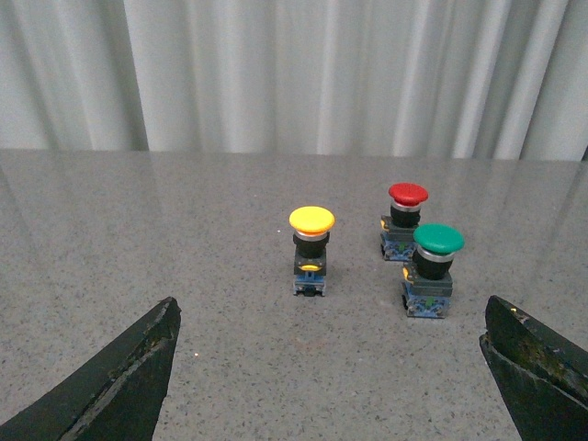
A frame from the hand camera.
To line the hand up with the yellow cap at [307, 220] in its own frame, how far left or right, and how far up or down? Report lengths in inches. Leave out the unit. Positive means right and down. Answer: [0.1, 3.2]
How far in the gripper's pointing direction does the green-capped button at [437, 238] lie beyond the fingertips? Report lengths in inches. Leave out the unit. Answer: 6.1
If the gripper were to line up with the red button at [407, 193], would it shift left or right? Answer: right
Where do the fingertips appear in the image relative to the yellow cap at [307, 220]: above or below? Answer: below
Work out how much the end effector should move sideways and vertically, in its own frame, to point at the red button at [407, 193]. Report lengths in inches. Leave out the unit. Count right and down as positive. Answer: [4.0, 3.2]
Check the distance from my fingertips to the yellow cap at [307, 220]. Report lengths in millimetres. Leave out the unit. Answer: 208
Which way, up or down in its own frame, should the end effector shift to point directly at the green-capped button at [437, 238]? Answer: down
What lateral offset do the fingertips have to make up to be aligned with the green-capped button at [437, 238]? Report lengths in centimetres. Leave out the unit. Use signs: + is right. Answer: 9.9
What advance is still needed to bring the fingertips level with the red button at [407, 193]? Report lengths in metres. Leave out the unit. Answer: 0.245
